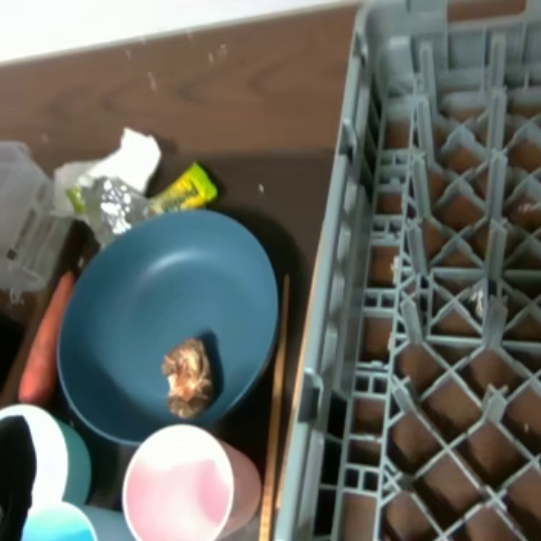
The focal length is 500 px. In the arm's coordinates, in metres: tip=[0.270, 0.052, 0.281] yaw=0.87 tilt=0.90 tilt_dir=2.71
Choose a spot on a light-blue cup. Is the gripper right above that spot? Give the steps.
Light-blue cup: at (68, 527)
Where the gripper would land: (419, 488)
Gap right in the picture ≈ -0.234 m
Gap up in the picture ≈ -0.028 m
Picture right, in the arm's axes = (cos(yaw), sin(yaw)) = (cos(0.87), sin(0.87)) = (0.645, 0.764)
Picture up, in the arm's axes = (-sin(yaw), cos(yaw)) = (-0.764, 0.645)
Move = gap right × picture right + gap up × picture up = -0.234 × (0.645, 0.764) + (-0.028) × (-0.764, 0.645) = (-0.130, -0.197) m
Target = tip + move = (0.270, 0.052) + (-0.130, -0.197) = (0.140, -0.145) m
Distance to move = √((-0.130)² + (-0.197)²) = 0.236 m
Lined up (within 0.02 m)? 0.236 ≥ 0.02, so no
